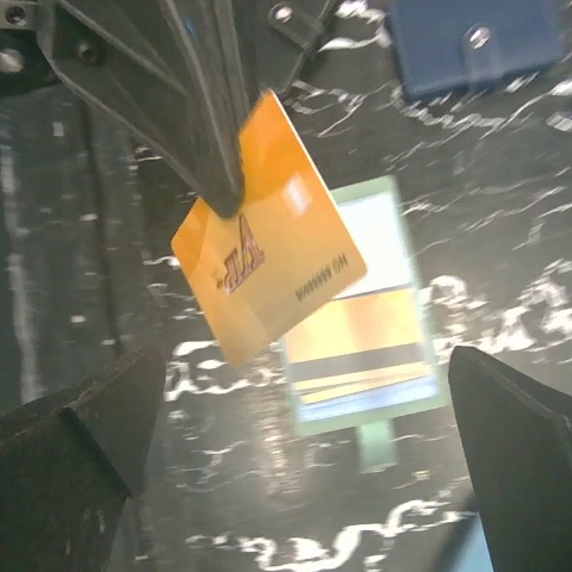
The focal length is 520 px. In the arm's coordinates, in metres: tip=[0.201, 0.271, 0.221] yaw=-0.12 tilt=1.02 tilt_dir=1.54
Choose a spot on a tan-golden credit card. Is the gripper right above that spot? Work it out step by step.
Tan-golden credit card: pixel (268, 261)
Going straight down, the gripper lands at: (348, 362)
Gap right in the image ≈ -0.009 m
Gap up in the image ≈ 0.026 m
Image right, in the arm's axes = (cos(yaw), sin(yaw)) = (cos(-0.12), sin(-0.12)) = (0.993, -0.120)
Image up, in the arm's axes = (-sin(yaw), cos(yaw)) = (0.120, 0.993)
Move = gap right × image right + gap up × image up = -0.009 × (0.993, -0.120) + 0.026 × (0.120, 0.993) = (-0.006, 0.027) m
New position = tip + move = (0.201, 0.271) + (-0.006, 0.027) = (0.195, 0.298) m
Distance to move = √((-0.006)² + 0.027²) = 0.028 m
Lined up (within 0.02 m)? 0.028 ≥ 0.02, so no
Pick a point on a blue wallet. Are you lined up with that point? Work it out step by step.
Blue wallet: pixel (471, 44)
Going straight down, the gripper lands at: (348, 362)
Gap right in the image ≈ 0.087 m
Gap up in the image ≈ 0.207 m
Image right, in the arm's axes = (cos(yaw), sin(yaw)) = (cos(-0.12), sin(-0.12)) = (0.993, -0.120)
Image up, in the arm's axes = (-sin(yaw), cos(yaw)) = (0.120, 0.993)
Move = gap right × image right + gap up × image up = 0.087 × (0.993, -0.120) + 0.207 × (0.120, 0.993) = (0.111, 0.195) m
New position = tip + move = (0.201, 0.271) + (0.111, 0.195) = (0.312, 0.466) m
Distance to move = √(0.111² + 0.195²) = 0.224 m
Lined up (within 0.02 m)? 0.224 ≥ 0.02, so no
